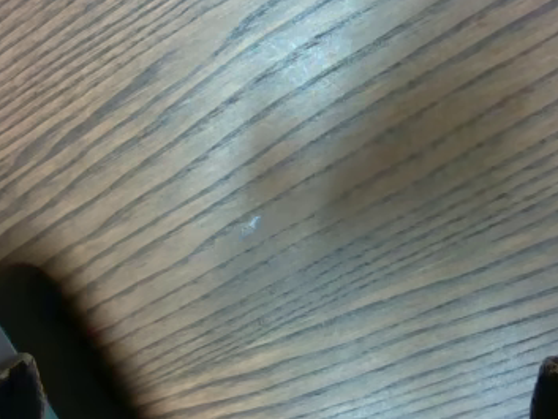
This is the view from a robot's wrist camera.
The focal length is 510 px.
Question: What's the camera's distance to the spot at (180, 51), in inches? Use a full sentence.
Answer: The spot at (180, 51) sits 7.4 inches from the camera.

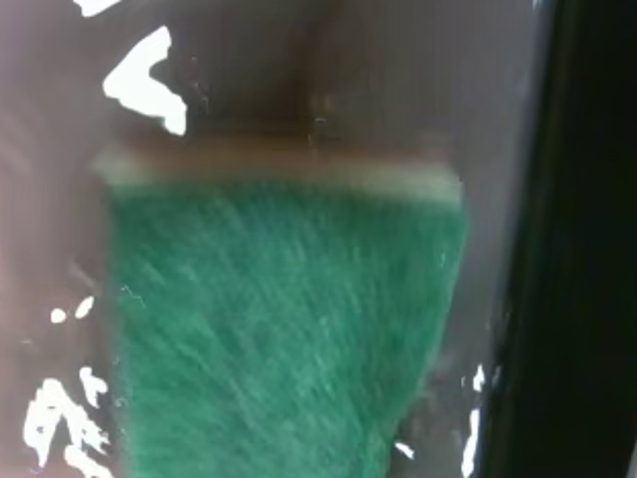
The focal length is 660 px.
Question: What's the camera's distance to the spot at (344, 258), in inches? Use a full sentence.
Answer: The spot at (344, 258) sits 4.8 inches from the camera.

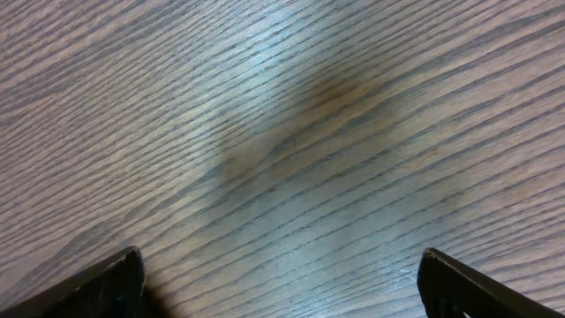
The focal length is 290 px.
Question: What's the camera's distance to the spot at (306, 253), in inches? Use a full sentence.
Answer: The spot at (306, 253) sits 6.9 inches from the camera.

